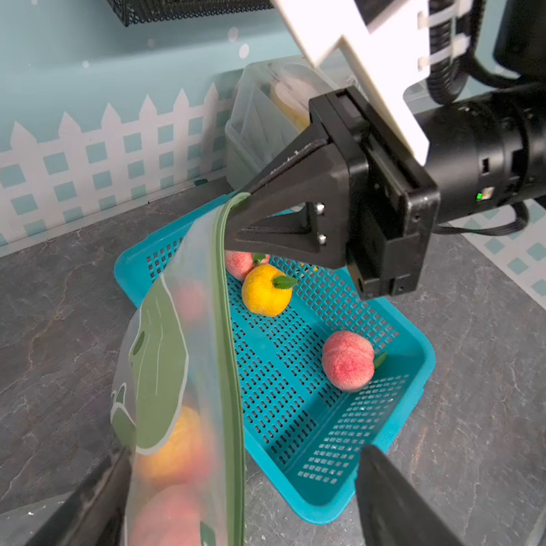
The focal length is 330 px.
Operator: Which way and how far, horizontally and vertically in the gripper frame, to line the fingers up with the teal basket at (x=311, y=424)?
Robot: Move the gripper 94 millimetres to the right and 273 millimetres down.
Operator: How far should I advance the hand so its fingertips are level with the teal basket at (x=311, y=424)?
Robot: Approximately 252 millimetres.
